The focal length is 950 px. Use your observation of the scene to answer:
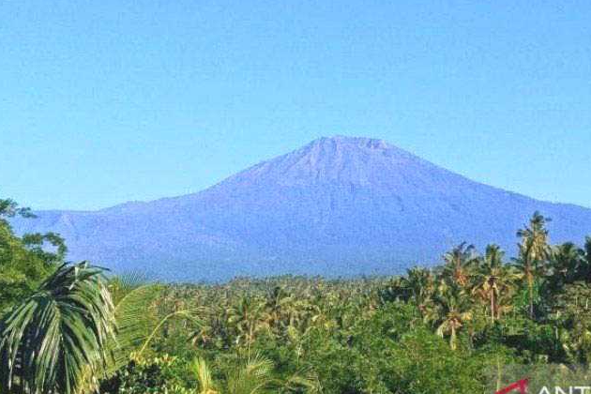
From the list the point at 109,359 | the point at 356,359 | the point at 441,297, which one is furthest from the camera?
the point at 441,297

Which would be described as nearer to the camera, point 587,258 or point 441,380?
point 441,380

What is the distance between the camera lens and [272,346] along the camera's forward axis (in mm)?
41679

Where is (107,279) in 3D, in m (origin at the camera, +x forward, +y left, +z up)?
(8.16, 1.60, -0.70)

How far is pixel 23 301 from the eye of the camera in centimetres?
715

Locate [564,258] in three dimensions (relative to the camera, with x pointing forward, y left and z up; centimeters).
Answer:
(6708, -1913, -438)

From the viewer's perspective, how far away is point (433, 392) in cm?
3099

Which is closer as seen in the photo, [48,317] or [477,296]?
[48,317]

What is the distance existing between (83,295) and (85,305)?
8 cm

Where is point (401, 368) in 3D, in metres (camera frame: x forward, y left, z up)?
(31.67, -3.52, -5.71)

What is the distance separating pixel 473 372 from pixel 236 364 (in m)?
24.4

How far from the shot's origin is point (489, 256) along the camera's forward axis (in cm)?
7552

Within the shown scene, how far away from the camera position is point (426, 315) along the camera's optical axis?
62.5m

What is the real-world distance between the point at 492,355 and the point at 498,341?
1056 cm

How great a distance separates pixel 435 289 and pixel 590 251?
11515 millimetres

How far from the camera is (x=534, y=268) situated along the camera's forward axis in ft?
255

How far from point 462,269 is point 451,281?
1735 millimetres

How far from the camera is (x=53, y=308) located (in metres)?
7.12

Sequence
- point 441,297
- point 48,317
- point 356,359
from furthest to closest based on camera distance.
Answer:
1. point 441,297
2. point 356,359
3. point 48,317

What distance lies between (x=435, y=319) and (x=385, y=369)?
103 ft

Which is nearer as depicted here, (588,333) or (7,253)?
(7,253)

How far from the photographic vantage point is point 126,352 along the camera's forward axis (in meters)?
10.2

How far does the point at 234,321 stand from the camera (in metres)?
80.3
